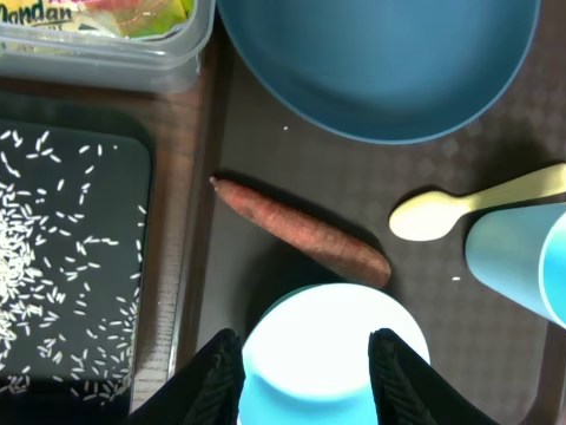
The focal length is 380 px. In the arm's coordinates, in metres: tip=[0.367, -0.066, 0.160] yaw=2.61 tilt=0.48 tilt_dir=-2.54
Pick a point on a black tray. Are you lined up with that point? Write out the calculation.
Black tray: pixel (500, 352)
Spot straight below the gripper: (246, 257)
Offset right in the picture ≈ 0.200 m
Offset up in the picture ≈ -0.080 m
Picture right, in the arm's axes = (cos(yaw), sin(yaw)) = (cos(2.61), sin(2.61)) = (-0.862, 0.507)
Picture up, in the arm's axes = (-sin(yaw), cos(yaw)) = (-0.507, -0.862)
Move = offset right · picture right + offset up · picture up = 0.200 · (-0.862, 0.507) + (-0.080) · (-0.507, -0.862) = (-0.132, 0.170) m
Target = tip + move = (0.367, -0.066) + (-0.132, 0.170) = (0.235, 0.104) m
Distance to move = √((-0.132)² + 0.170²) = 0.215 m
Lined up (within 0.02 m)? 0.215 ≥ 0.02, so no
